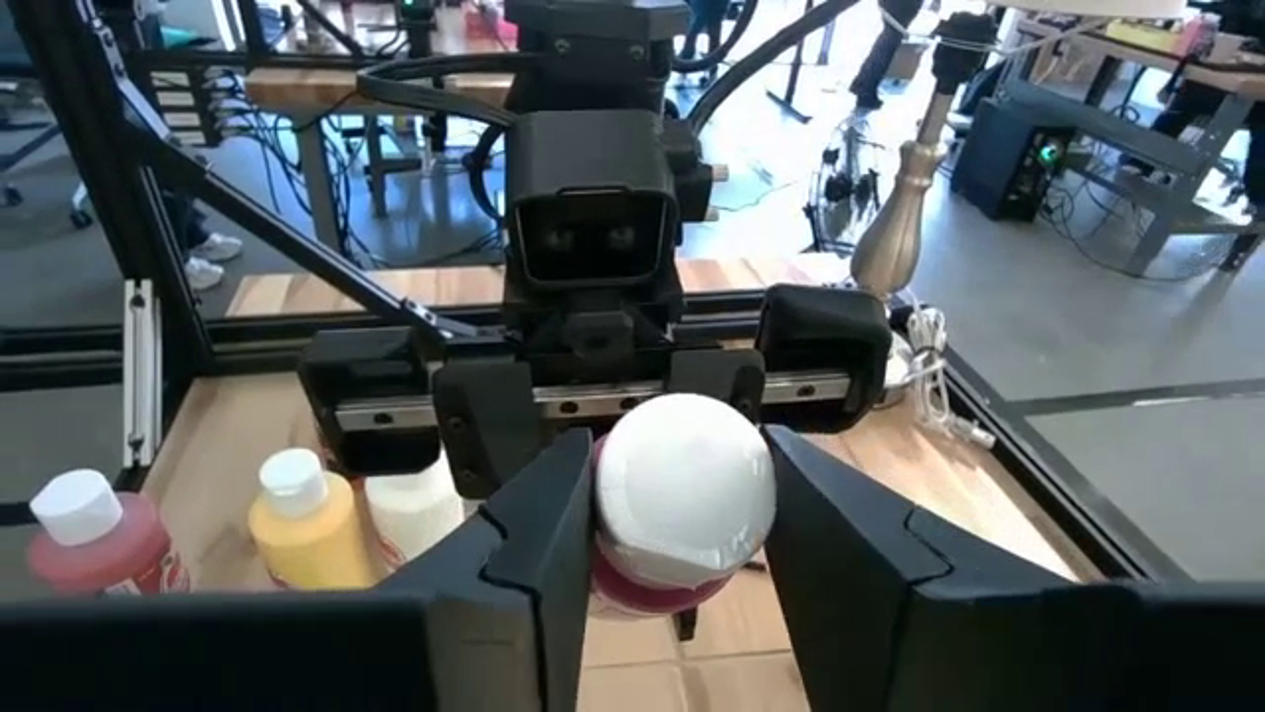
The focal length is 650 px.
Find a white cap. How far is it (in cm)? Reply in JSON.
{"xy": [76, 507], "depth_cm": 28.8}
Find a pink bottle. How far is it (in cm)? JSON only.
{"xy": [99, 552], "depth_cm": 29.7}
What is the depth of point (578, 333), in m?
0.202
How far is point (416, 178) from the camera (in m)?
2.844
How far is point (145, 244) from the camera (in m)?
0.517
